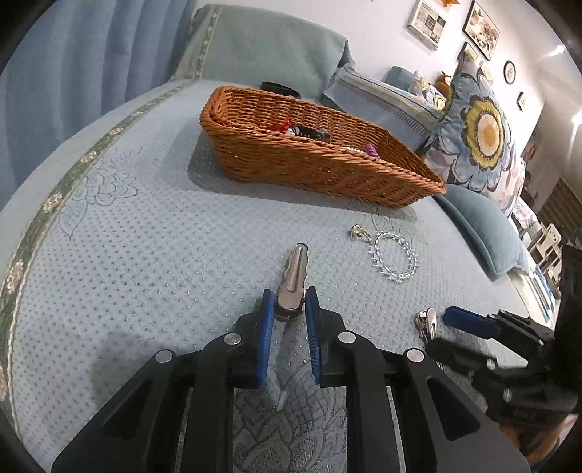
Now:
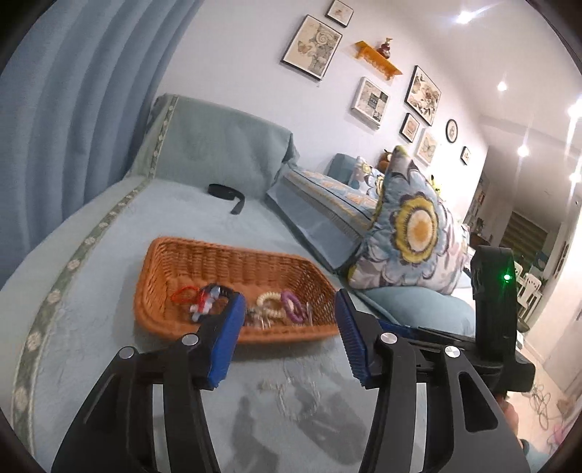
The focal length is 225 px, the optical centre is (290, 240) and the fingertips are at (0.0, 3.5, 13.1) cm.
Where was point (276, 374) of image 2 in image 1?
[365, 225]
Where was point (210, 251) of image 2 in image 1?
[282, 103]
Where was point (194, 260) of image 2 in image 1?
[264, 109]
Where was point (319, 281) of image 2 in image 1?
[400, 148]
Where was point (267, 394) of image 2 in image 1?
[359, 244]
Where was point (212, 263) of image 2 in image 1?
[285, 115]
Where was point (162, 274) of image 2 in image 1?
[228, 116]
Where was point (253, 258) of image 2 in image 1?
[329, 116]
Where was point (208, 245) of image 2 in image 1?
[280, 97]
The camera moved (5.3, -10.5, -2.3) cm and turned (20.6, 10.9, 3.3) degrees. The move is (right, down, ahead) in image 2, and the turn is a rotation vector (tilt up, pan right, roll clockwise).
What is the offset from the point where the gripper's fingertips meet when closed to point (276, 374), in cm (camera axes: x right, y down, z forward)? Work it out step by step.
In image 1: (365, 225)
Lens distortion: too large to triangulate
Estimated depth ≈ 24.3 cm
Right of the camera ≈ -1.7 cm
Down from the camera ≈ 16.5 cm
From the fingertips = (right, down, depth) - fingertips = (-1.7, 16.5, 24.3) - (0.0, 3.5, 13.1) = (-1.7, 13.0, 11.2) cm
Between the fingers? no
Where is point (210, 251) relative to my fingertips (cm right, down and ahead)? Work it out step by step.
In image 1: (282, 103)
Lens distortion: too large to triangulate
Estimated depth ≈ 35.0 cm
Right of the camera ≈ -13.1 cm
Down from the camera ≈ 1.7 cm
From the fingertips = (right, down, depth) - fingertips = (-13.1, 1.7, 35.0) - (0.0, 3.5, 13.1) = (-13.1, -1.8, 21.9) cm
Between the fingers? no
